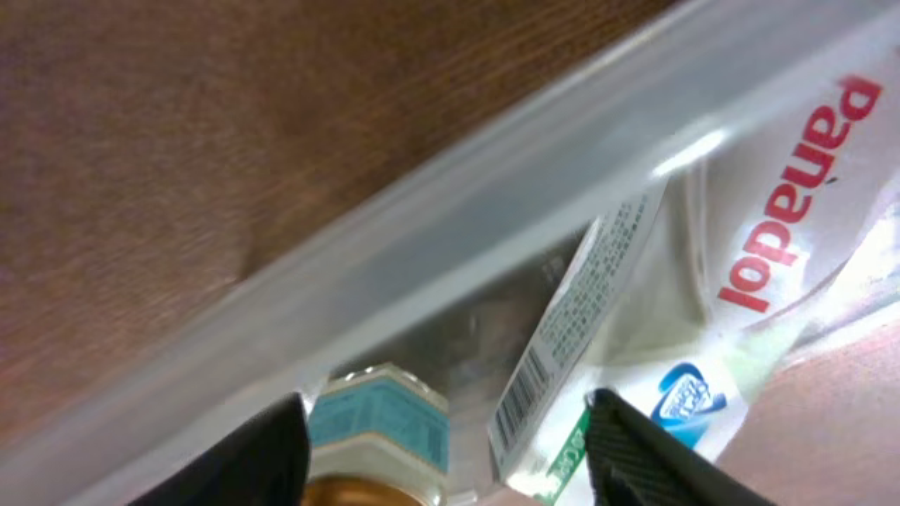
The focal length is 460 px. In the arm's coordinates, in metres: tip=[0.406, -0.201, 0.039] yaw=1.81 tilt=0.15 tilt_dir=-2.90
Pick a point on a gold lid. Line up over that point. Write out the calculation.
Gold lid: pixel (329, 485)
Spot straight below the gripper: (449, 320)
Offset right in the image ≈ -0.026 m
Offset up in the image ≈ -0.016 m
Image right, in the arm's axes = (cos(yaw), sin(yaw)) = (cos(1.81), sin(1.81)) = (-0.237, 0.972)
Image up, in the arm's axes = (-sin(yaw), cos(yaw)) = (-0.972, -0.237)
Move = offset right * image right + offset up * image up = -0.026 * (-0.237, 0.972) + (-0.016) * (-0.972, -0.237) = (0.022, -0.021) m
Goal = tip + move = (0.406, -0.201) + (0.022, -0.021) = (0.428, -0.222) m
Distance to move = sqrt(0.022^2 + (-0.021)^2) = 0.030 m
Lined up already (within 0.02 m)? 0.030 >= 0.02, so no
